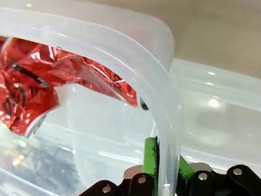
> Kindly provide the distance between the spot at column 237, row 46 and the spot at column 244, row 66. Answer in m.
0.026
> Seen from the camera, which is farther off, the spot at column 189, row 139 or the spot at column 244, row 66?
spot at column 189, row 139
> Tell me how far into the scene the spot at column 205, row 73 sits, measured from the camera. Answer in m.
0.265
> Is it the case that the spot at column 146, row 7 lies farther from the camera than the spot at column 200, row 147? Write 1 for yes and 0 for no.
0
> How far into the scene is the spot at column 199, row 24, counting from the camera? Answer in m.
0.240
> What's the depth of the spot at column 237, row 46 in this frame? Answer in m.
0.237
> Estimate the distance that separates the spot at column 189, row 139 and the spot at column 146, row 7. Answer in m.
0.199
